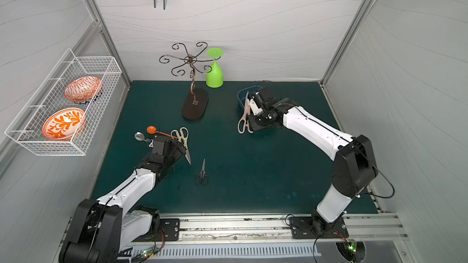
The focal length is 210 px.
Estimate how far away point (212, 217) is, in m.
0.783
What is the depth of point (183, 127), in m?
1.025
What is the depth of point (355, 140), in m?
0.485
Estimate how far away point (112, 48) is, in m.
1.044
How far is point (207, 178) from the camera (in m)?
0.868
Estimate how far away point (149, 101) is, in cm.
114.8
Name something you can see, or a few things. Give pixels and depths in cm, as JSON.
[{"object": "orange patterned bowl", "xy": [80, 89], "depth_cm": 73.6}, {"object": "green plastic goblet", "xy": [214, 74], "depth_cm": 94.5}, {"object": "copper cup holder stand", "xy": [194, 107], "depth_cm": 110.8}, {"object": "aluminium base rail", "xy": [195, 229], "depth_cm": 76.5}, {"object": "small black scissors", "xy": [201, 178], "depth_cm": 87.2}, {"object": "white wire basket", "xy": [69, 105], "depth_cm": 71.9}]
